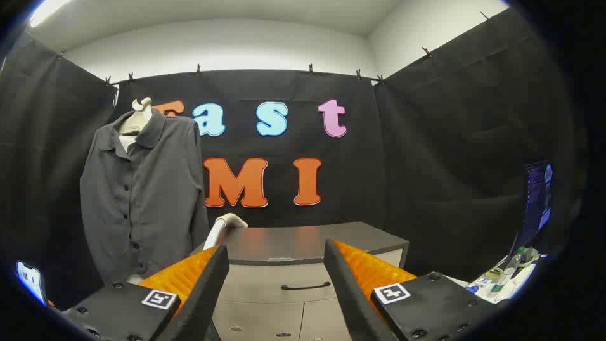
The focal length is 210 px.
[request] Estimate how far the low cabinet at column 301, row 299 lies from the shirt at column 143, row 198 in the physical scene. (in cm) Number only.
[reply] 54.3
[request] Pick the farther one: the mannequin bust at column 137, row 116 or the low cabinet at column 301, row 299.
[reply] mannequin bust
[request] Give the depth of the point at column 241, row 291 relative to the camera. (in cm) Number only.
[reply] 42.6
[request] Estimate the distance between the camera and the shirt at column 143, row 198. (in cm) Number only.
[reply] 46.2
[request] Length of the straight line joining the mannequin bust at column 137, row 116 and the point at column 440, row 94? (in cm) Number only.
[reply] 144.7
